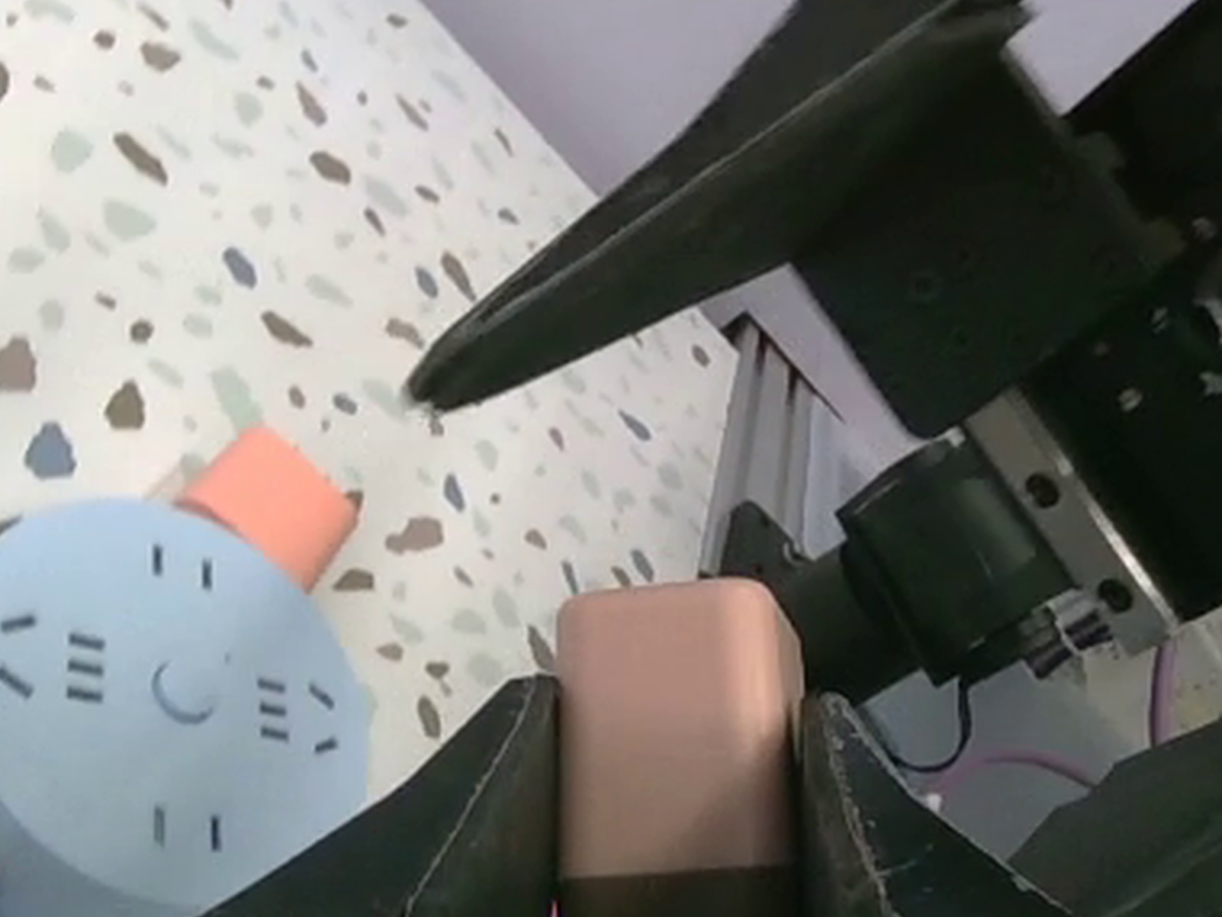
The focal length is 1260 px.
(1) Nudge the pink plug adapter a little leftward in the picture: are the small salmon block near 271,503 and the pink plug adapter then further apart or closer together?
A) further apart B) closer together
Solution: B
(2) In pixel coordinates, is x of the small salmon block near 271,503 minus x of the pink plug adapter positive or negative?
A) negative B) positive
Solution: A
(3) In a depth visualization where nearer surfaces are drawn brighter, which would appear brighter, the pink plug adapter or the small salmon block near 271,503?
A) the pink plug adapter B) the small salmon block
Solution: A
(4) With only the camera's flash lighting them and equally reflective surfaces, which should I tell someone will look dimmer, the small salmon block near 271,503 or the pink plug adapter?
A) the small salmon block B) the pink plug adapter
Solution: A
